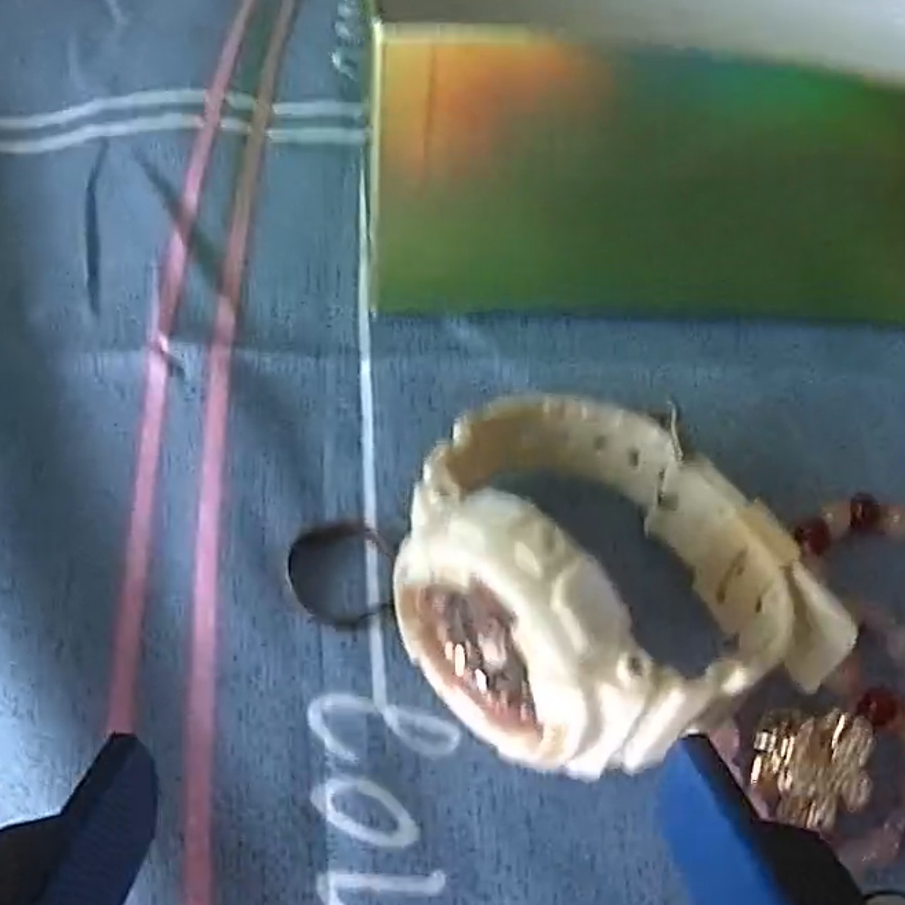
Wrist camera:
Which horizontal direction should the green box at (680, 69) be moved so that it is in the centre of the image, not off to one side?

left

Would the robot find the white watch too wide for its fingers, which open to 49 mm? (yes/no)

yes

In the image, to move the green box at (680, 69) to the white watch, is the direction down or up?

down

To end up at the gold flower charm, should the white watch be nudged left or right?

right

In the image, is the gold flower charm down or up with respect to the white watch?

down

